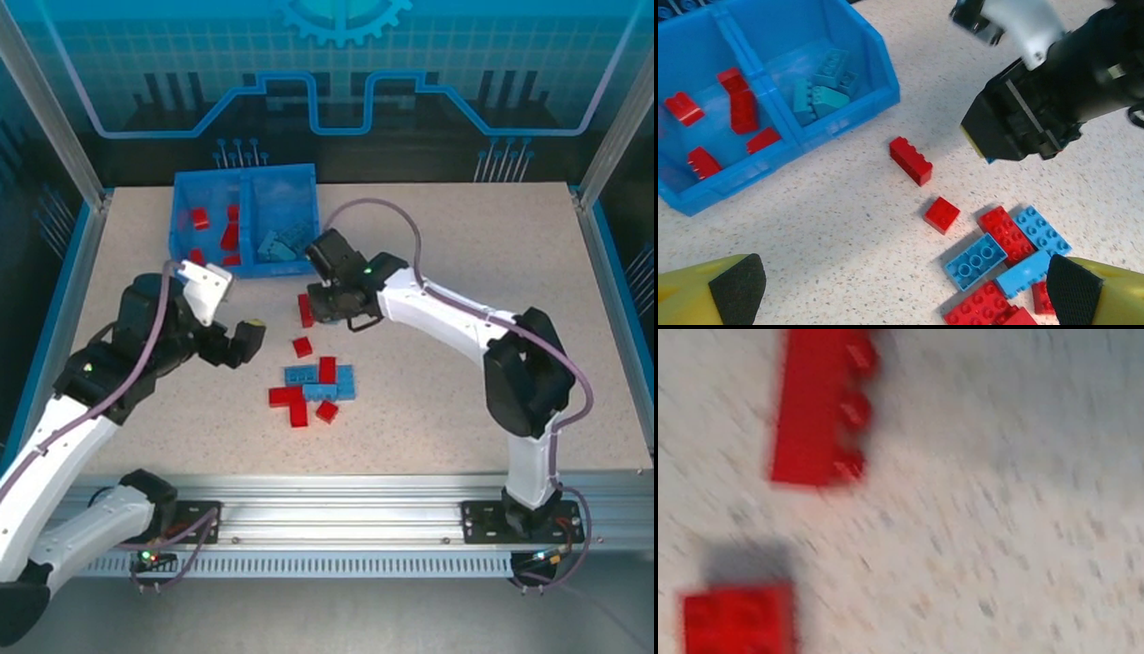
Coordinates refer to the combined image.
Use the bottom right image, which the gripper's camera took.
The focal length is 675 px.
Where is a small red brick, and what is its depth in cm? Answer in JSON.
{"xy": [737, 632], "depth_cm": 19.5}
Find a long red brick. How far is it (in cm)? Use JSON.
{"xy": [823, 374], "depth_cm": 18.3}
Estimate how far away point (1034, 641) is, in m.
0.199
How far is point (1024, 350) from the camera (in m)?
0.204
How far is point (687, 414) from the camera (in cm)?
22.3
